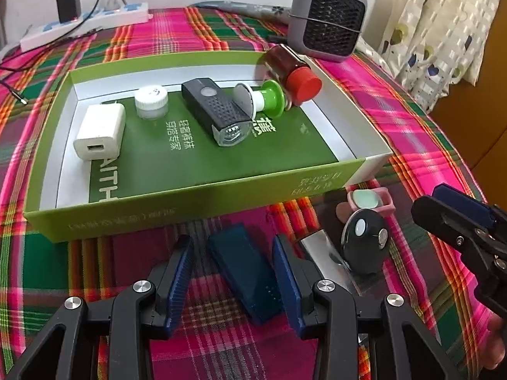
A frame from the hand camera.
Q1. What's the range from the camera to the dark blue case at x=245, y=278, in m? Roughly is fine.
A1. Maybe 0.11 m.

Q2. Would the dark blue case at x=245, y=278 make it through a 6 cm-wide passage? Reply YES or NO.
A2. YES

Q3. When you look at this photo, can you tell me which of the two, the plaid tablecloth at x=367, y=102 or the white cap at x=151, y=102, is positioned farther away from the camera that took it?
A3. My answer is the plaid tablecloth.

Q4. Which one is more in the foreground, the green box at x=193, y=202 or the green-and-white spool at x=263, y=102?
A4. The closer one is the green box.

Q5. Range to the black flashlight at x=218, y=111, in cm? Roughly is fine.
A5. Around 16 cm.

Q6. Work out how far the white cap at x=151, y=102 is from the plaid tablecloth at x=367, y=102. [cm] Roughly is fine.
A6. approx 26 cm

